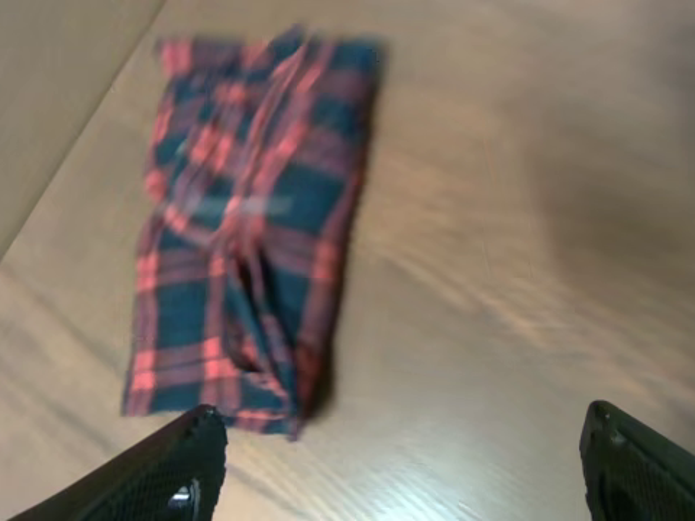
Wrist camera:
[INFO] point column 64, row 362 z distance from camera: 0.454 metres.
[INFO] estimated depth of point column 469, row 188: 0.345 metres.
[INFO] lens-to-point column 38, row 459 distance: 0.437 metres.
